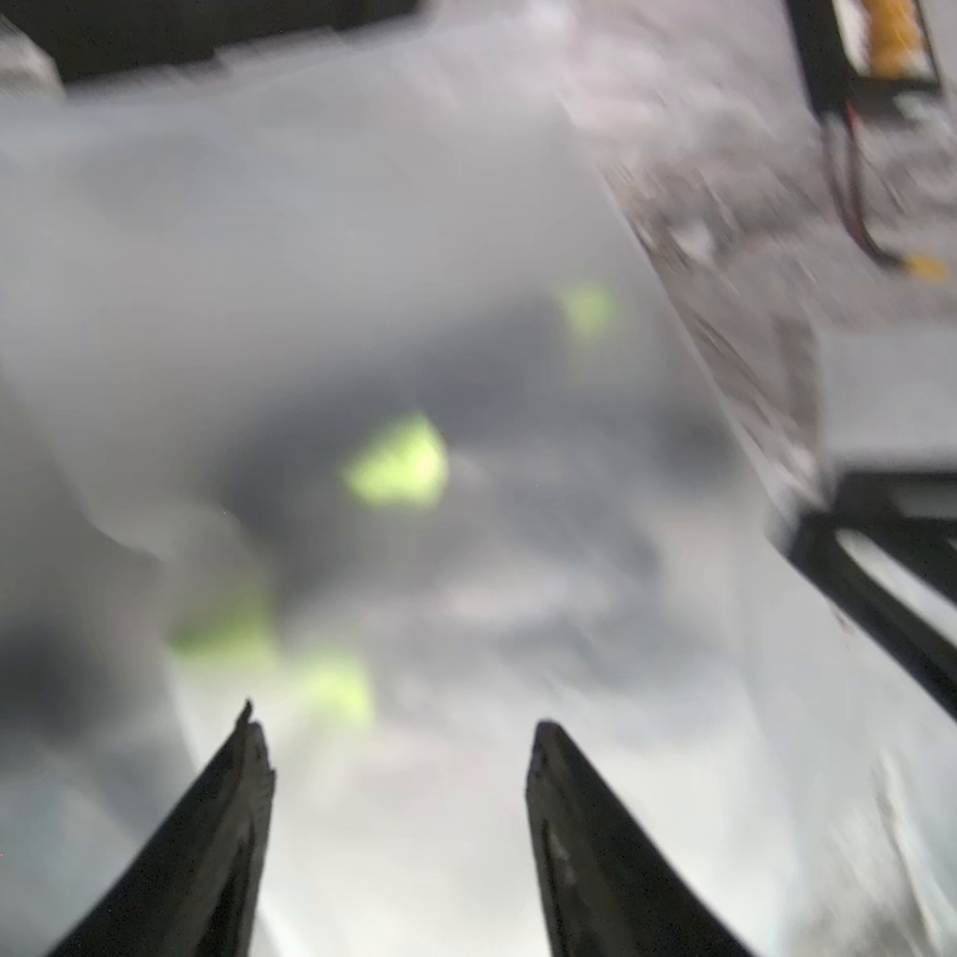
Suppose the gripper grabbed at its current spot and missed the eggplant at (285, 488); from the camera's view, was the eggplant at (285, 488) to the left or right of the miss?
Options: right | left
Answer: left
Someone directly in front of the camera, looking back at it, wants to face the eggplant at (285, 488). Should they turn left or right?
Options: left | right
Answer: right
